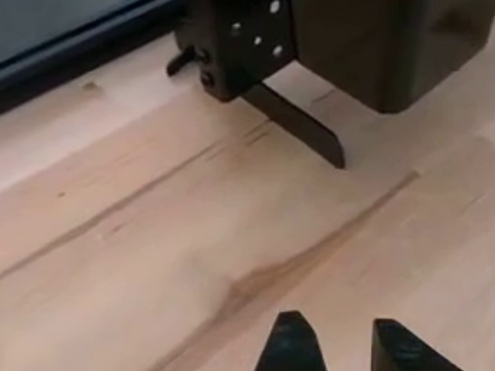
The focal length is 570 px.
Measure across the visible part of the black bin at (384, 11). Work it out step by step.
Actual size ≈ 8.7 cm
Edges: (295, 22), (490, 22)
Apparent size = 490 - 295 = 195 px
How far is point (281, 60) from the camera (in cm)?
29.5
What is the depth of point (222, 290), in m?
0.253
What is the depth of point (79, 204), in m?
0.278
